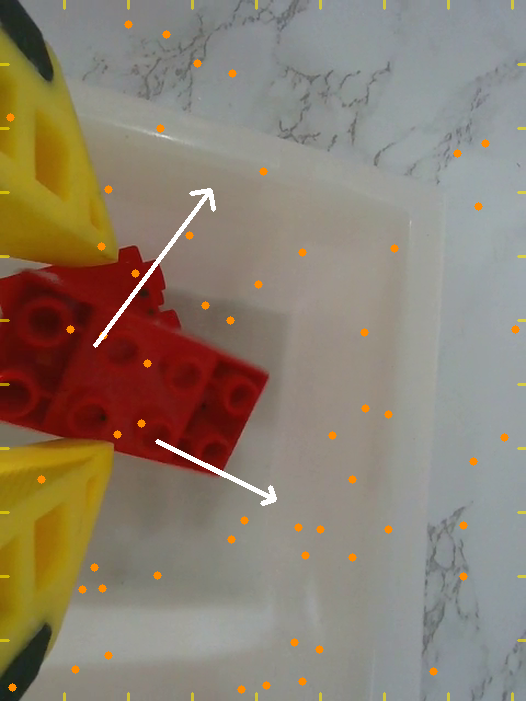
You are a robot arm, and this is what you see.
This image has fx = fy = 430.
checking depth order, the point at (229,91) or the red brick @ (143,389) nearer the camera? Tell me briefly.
Looks like the red brick @ (143,389).
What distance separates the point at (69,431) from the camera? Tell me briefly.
It's 9.0 centimeters away.
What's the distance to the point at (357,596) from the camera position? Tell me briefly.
Somewhere near 14.1 centimeters.
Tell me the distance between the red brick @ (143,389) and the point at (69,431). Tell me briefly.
It's about 1.7 centimeters.
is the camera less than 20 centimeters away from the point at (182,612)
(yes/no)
Yes.
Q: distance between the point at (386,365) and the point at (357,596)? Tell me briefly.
Around 8.3 centimeters, point to point.
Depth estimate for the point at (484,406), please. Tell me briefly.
Somewhere near 17.8 centimeters.
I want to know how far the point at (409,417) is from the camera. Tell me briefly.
Estimated at 16.9 centimeters.
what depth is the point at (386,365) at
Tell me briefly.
Approximately 17.1 centimeters.
